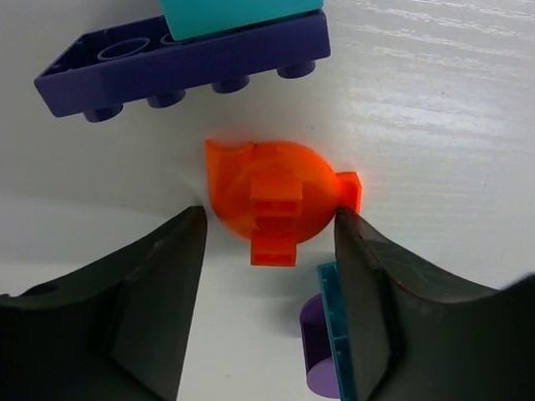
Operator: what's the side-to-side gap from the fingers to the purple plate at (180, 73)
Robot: left 0.6 in
